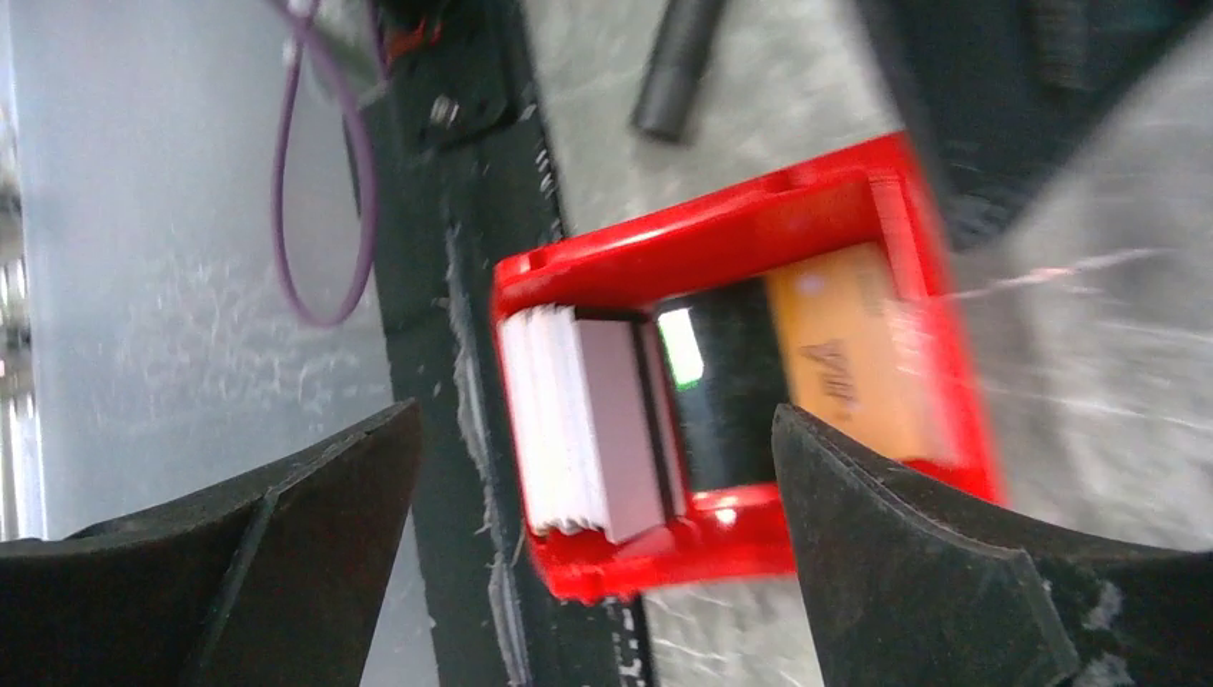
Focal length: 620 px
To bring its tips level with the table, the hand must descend 13.1 cm.
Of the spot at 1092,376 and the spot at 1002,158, the spot at 1002,158 is higher.
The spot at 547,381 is 5.6 cm above the table.
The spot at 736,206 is 8.0 cm above the table.
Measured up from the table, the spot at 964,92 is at 14.5 cm.
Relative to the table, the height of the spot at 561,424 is 5.6 cm.
